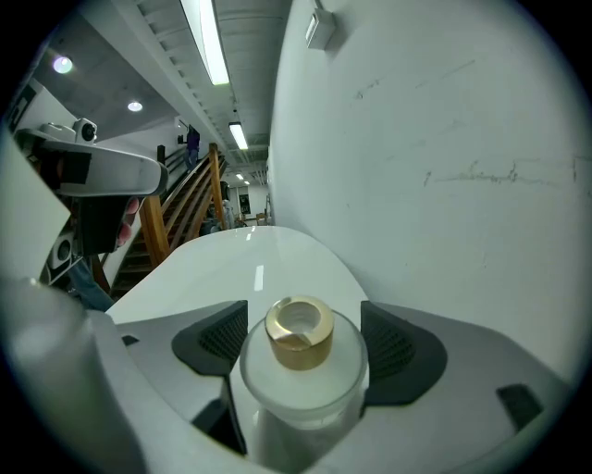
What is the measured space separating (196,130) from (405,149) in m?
3.098

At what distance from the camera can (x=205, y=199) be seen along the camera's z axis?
2.348 meters

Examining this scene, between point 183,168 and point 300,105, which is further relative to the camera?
point 183,168

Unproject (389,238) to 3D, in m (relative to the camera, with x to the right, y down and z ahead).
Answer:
(0.128, 0.004, 0.177)

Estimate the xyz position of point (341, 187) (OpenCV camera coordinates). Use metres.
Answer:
(0.094, -0.104, 0.288)

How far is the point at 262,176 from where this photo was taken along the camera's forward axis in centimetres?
357.4

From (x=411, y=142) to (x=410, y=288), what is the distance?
17.6 cm

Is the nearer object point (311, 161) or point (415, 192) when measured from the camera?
point (415, 192)

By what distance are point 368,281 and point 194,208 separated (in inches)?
104.77

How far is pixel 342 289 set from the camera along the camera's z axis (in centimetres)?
23.2

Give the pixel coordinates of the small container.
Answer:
(302, 361)

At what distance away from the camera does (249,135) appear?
2818mm

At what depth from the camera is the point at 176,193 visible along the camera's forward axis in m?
1.309

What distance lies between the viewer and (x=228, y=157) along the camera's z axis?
10.383 ft

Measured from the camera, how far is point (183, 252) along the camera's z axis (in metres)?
0.491

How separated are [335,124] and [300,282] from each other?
34.7 centimetres

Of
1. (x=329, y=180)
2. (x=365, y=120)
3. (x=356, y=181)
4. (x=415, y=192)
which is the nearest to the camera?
(x=415, y=192)

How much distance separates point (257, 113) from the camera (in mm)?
2035
